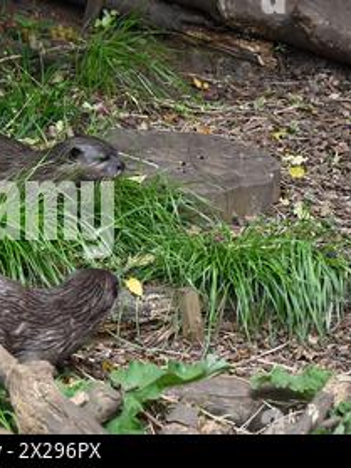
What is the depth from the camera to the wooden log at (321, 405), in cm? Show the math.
Opposite edges: (346, 379), (296, 434)
Actual size parallel to the image plane ~ 23.3 cm
Size in pixels = sqrt((346 - 296)**2 + (434 - 379)**2) = 74 px
Focal length ~ 1510 px
Distance = focal length * actual size / size in pixels = 1510 * 23.3 / 74 = 475.4 cm
